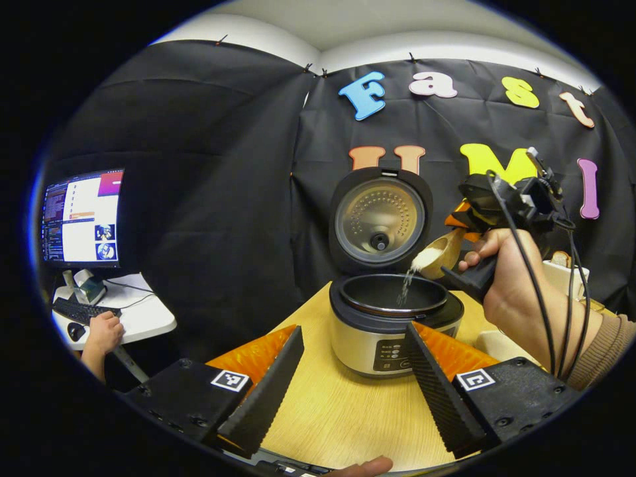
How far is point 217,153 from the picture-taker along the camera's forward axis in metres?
0.727

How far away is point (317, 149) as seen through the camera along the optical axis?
0.873 m

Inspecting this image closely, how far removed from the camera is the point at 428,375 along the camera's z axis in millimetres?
75

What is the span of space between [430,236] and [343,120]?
2.314 feet

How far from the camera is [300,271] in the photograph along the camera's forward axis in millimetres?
944

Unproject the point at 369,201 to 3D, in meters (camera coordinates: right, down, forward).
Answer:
(0.097, -0.082, 0.390)

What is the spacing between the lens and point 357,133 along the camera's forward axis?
2.644 feet

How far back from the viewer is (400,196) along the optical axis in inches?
15.08

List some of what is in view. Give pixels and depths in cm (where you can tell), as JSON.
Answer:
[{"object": "monitor", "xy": [82, 217]}, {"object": "rice cooker", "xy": [369, 344], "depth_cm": 23.2}, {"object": "wooden spoon", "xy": [447, 255]}, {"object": "dark inner pot", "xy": [392, 295], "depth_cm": 37.3}]

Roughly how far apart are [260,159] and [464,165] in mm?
825

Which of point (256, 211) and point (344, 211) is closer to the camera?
point (344, 211)

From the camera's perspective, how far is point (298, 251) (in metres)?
0.934

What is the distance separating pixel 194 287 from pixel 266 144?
75.1cm

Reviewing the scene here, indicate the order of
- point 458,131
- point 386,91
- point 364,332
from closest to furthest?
point 364,332 < point 458,131 < point 386,91

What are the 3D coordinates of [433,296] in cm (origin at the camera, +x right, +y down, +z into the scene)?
(20.0, 11.8, 31.7)

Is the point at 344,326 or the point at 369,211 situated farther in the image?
the point at 369,211

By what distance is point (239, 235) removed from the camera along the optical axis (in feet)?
2.736

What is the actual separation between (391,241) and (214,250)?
0.682m
